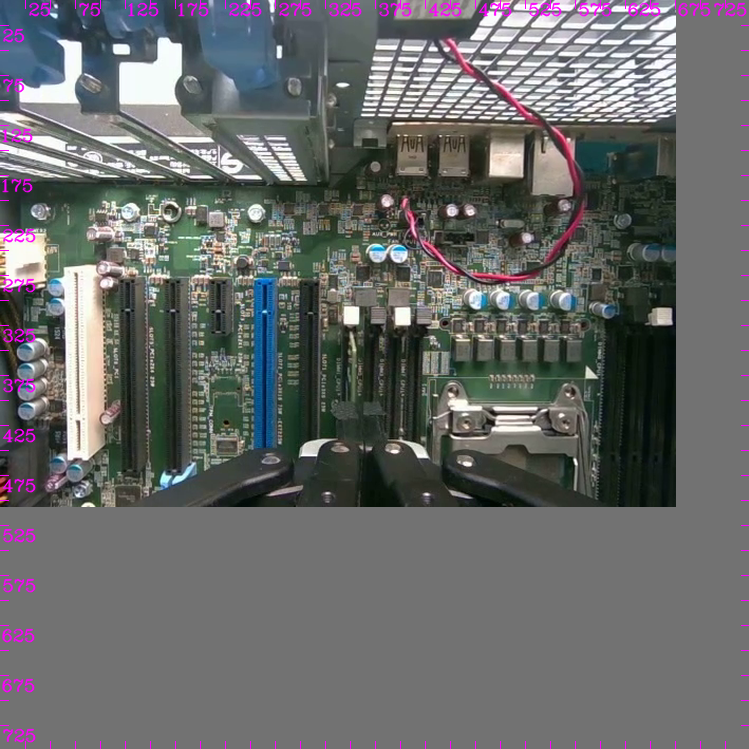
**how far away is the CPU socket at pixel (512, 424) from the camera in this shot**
192 mm

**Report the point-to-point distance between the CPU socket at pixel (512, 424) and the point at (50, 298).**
225 mm

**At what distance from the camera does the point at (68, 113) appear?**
91 mm

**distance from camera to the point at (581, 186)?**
91 mm

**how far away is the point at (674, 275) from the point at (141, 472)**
272 mm

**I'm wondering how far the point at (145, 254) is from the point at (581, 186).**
177 mm

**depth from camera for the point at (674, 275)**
196 mm

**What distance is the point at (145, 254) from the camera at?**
194 mm

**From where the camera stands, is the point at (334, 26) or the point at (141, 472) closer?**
The point at (334, 26)

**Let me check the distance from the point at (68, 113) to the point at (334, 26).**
62 mm

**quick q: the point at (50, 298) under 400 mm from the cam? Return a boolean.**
True

